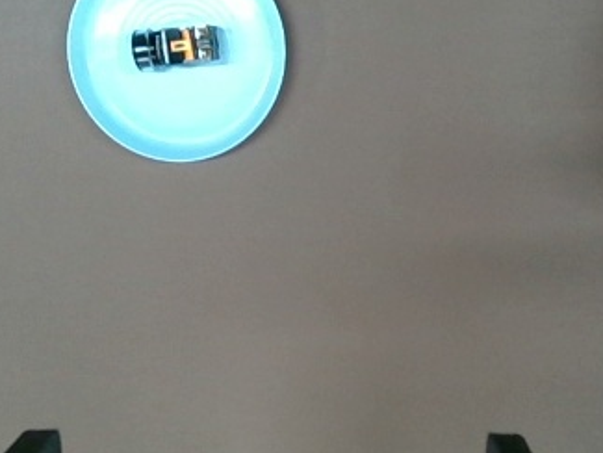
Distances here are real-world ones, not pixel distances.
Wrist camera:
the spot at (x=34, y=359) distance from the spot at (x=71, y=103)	25cm
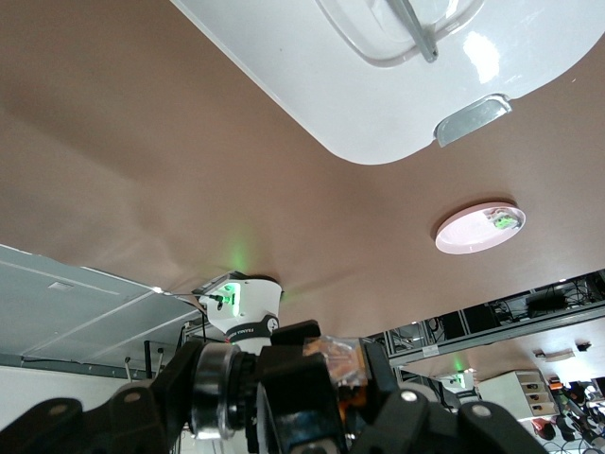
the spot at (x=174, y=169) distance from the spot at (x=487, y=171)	52cm
